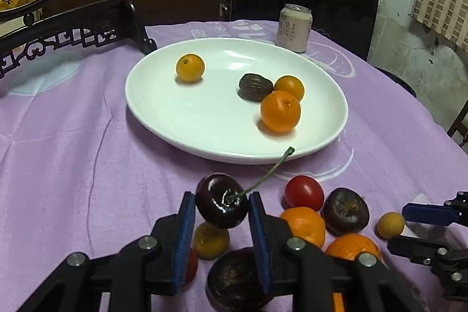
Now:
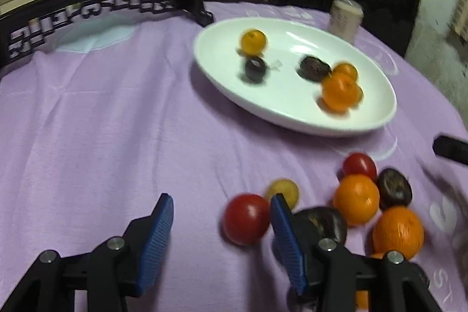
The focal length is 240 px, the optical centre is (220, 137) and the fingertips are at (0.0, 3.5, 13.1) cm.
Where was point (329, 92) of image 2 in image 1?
[268, 113]
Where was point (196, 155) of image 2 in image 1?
[128, 200]
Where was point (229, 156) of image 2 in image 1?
[161, 198]
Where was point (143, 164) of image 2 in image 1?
[78, 214]
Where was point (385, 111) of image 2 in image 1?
[335, 124]
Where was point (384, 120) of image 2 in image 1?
[333, 136]
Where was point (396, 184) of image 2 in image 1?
[348, 207]
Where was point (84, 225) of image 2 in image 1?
[35, 275]
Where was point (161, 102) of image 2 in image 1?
[96, 146]
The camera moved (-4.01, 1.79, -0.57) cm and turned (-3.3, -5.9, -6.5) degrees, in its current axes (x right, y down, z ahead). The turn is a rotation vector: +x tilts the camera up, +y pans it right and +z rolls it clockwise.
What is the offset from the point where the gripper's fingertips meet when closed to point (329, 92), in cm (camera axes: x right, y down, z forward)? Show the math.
Same point in image 1: (268, 113)
Lens distortion: too large to triangulate
Depth by eye ≈ 22.3 cm
Right of the camera ≈ 11.1 cm
Down from the camera ≈ -4.5 cm
From the fingertips = (right, down, depth) - fingertips = (11.1, -4.5, 22.3) - (0.0, 3.5, 13.1) = (11.1, -8.0, 9.2) cm
Between the fingers? no
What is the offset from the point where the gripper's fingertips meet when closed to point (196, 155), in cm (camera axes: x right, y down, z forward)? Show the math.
Same point in image 1: (128, 200)
Lens distortion: too large to triangulate
Depth by eye ≈ 19.1 cm
Right of the camera = (x - centre x) · depth / focal length = (196 - 220) · 19.1 / 240 = -1.9 cm
Down from the camera = (y - centre y) · depth / focal length = (155 - 137) · 19.1 / 240 = 1.4 cm
From the fingertips = (right, down, depth) - fingertips = (-1.9, 1.4, 19.1) - (0.0, 3.5, 13.1) = (-1.9, -2.1, 6.0) cm
Between the fingers? no
